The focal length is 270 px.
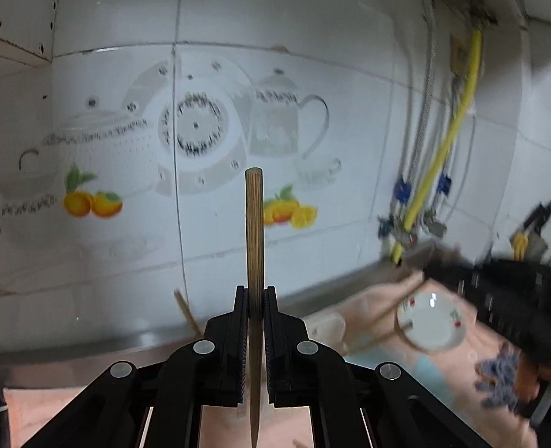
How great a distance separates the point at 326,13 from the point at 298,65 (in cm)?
9.0

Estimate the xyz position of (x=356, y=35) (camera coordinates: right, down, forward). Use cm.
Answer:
(11.7, -25.8, 29.2)

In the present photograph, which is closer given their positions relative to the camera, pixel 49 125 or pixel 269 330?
pixel 269 330

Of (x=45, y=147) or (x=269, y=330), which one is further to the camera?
(x=45, y=147)

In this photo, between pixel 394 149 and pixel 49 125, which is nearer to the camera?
pixel 49 125

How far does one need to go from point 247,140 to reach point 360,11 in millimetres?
259

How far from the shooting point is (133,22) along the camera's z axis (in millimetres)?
170

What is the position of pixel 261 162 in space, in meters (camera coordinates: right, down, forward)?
(-0.016, -0.072, 0.310)

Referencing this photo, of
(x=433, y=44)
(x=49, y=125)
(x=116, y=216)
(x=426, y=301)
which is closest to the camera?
(x=49, y=125)

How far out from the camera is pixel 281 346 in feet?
0.260

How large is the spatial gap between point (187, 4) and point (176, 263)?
11.56 inches

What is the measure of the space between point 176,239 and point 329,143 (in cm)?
23.2

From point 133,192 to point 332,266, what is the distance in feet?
1.157

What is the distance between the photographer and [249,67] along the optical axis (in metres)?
0.250

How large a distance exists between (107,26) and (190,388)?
0.278m

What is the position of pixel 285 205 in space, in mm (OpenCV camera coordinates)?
(13, -25, 357)

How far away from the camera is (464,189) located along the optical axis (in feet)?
1.807

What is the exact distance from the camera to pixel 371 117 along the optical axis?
36.7cm

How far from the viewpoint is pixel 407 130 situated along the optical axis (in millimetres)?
424

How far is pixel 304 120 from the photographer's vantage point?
313 mm

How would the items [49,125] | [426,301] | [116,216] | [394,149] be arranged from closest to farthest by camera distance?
[49,125] < [116,216] < [394,149] < [426,301]

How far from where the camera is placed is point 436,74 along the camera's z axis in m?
0.408

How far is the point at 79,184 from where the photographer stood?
21.1 cm
